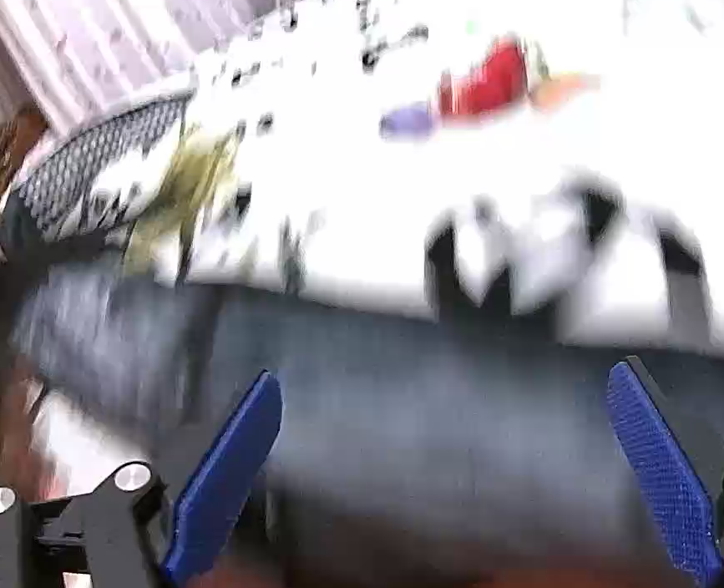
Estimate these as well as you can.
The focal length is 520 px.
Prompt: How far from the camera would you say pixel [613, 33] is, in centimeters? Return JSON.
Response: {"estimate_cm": 27.9}

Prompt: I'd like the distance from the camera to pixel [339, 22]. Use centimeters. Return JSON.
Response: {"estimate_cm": 78.9}

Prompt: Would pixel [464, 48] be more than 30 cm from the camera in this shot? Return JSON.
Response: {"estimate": true}

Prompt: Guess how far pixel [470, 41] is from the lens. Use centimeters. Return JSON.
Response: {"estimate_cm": 39.8}

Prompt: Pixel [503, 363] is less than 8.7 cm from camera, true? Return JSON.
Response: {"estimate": false}

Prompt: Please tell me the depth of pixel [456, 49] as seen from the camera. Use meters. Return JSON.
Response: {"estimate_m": 0.402}

